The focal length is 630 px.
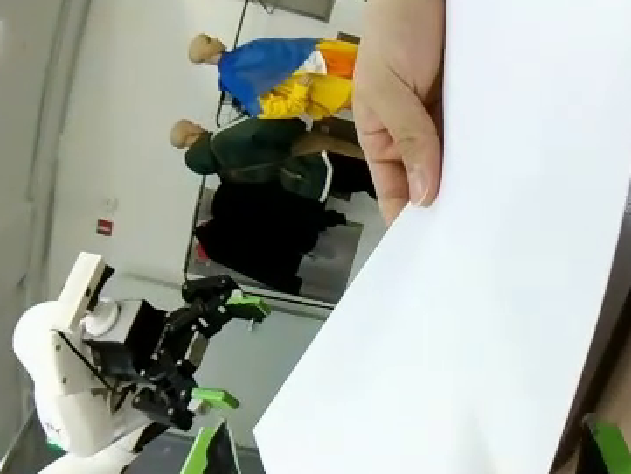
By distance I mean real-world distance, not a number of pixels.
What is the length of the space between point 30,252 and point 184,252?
1097 mm

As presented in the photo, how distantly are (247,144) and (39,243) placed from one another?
6.179 ft

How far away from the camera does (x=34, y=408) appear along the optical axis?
4401 millimetres

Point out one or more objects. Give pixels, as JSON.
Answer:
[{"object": "sheet", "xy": [488, 249]}]

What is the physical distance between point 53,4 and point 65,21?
20.0 cm

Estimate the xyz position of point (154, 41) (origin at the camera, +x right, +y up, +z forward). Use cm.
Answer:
(-108.1, 127.2, 395.5)

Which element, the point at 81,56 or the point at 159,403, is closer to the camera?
the point at 159,403

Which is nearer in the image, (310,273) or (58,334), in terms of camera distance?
(58,334)

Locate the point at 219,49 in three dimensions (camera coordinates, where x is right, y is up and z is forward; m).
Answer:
(-0.546, 1.020, 3.367)

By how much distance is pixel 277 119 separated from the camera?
10.755 ft

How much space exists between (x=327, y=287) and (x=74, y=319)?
4.013 metres

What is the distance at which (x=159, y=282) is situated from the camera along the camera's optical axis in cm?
442.3

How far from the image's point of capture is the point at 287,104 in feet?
10.692

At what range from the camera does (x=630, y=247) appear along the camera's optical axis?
43.2 cm

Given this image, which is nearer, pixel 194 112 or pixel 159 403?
pixel 159 403

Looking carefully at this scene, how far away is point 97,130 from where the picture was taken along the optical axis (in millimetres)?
4122

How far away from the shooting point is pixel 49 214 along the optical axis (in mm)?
4268

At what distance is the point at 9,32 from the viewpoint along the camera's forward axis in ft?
9.924
